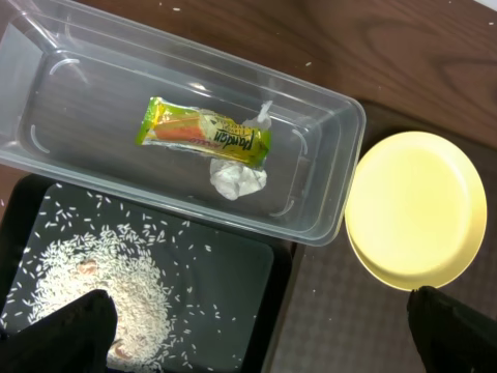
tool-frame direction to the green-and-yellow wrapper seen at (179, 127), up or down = down
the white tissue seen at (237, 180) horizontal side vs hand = left
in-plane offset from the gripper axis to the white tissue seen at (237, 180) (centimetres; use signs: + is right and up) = -2.2, -7.3
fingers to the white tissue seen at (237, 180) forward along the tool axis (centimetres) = 24.1
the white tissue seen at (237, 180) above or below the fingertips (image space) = above
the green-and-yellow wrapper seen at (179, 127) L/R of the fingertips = left
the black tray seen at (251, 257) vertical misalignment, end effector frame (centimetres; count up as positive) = -16.3
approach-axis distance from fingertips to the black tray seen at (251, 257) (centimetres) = 23.2
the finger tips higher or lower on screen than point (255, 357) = higher
